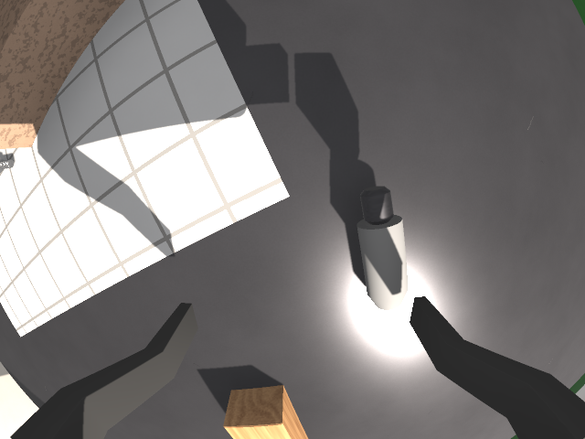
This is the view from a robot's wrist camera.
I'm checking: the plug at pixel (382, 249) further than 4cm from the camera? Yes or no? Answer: yes
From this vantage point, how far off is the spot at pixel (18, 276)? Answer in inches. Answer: It's about 5.0in away.
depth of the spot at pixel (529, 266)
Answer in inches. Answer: The depth is 4.8in.
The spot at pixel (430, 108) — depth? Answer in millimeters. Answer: It's 103mm away.
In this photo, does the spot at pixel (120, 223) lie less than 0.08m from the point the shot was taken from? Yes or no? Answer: no
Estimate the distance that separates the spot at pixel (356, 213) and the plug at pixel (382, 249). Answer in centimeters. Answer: Looks like 2.2cm.
